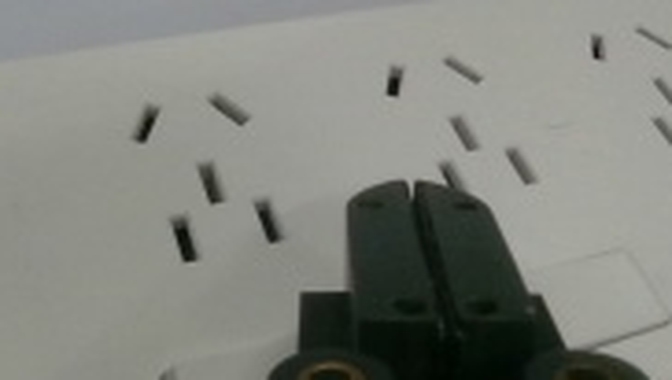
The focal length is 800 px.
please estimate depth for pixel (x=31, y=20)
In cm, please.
17.6 centimetres.
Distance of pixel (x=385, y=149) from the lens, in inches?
5.2 inches.
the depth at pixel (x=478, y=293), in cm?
8.1 centimetres.
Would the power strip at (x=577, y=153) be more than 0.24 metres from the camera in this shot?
Nope.
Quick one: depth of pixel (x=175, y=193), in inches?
4.8 inches.
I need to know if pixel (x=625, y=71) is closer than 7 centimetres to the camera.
Nope.
